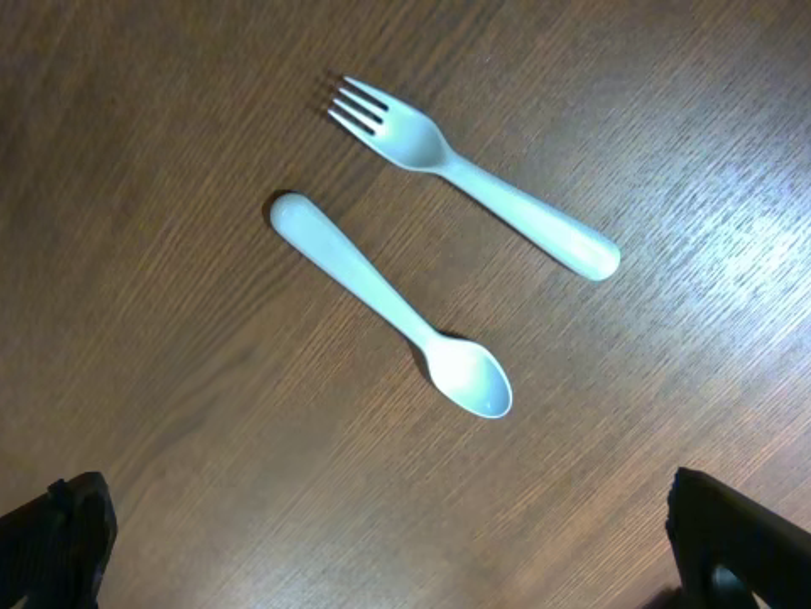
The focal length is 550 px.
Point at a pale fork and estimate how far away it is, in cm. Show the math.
Pixel: (394, 127)
Opposite edges: (336, 95), (617, 263)
Span in pixels = sqrt((617 - 336)^2 + (263 - 95)^2) = 327 px
Actual span ≈ 15.9 cm
Distance = focal length * actual span / span in pixels = 550 * 15.9 / 327 = 26.7 cm
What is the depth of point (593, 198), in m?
0.268
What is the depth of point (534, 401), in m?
0.307
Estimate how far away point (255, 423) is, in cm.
30.8
